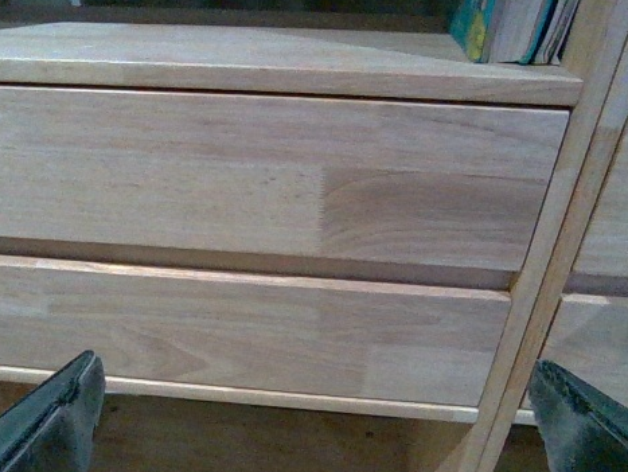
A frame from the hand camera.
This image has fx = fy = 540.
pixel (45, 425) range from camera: 7.4 centimetres
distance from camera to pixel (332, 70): 37.5 centimetres
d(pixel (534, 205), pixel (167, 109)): 28.0 centimetres
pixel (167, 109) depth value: 38.7 centimetres
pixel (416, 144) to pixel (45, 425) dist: 35.1 centimetres
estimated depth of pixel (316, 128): 39.0 centimetres
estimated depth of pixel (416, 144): 39.4 centimetres
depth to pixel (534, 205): 41.6 centimetres
